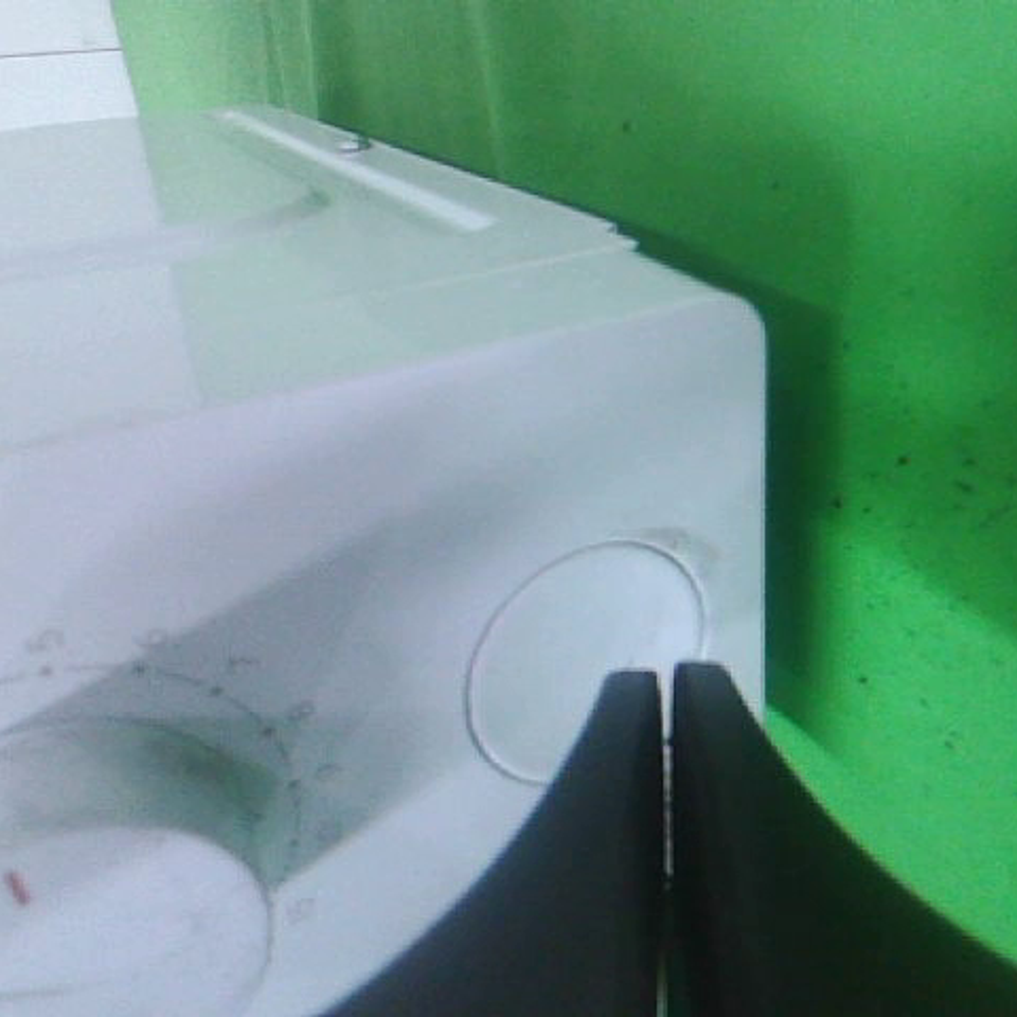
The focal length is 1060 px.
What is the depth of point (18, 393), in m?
0.11
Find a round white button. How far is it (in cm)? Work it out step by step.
Pixel: (579, 638)
Endpoints: (471, 735), (681, 563)
Span in the image = √((681 - 471)² + (735 - 563)²) = 271 px
Real span ≈ 3.3 cm
Distance = focal length · real span / span in the image = 1060 · 3.3 / 271 = 12.9 cm
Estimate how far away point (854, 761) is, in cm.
16.9
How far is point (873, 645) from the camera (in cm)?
15.8
